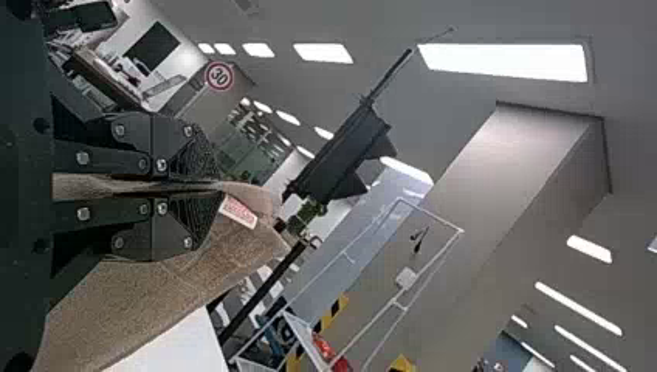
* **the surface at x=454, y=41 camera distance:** 100.1 inches
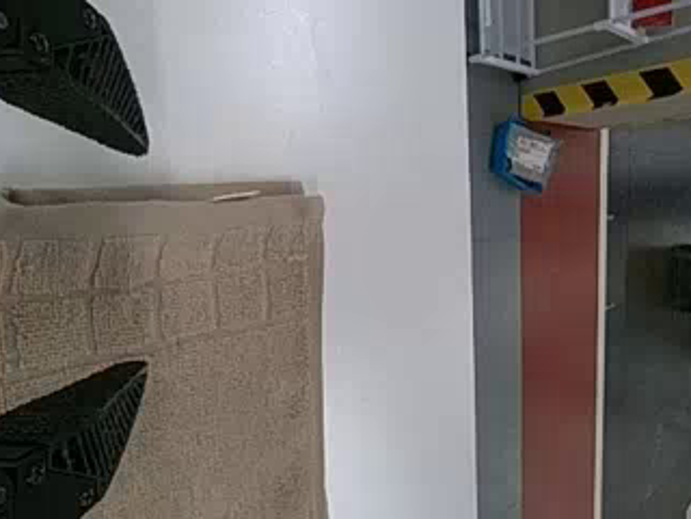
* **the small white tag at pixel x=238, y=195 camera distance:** 9.9 inches
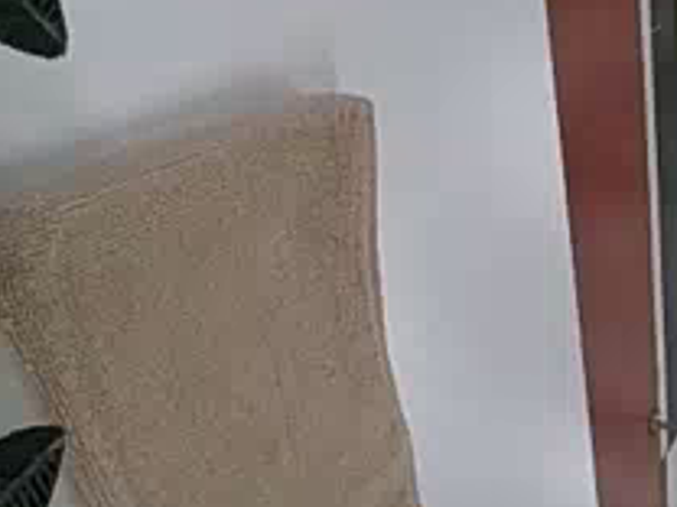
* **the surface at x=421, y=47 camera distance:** 16.1 inches
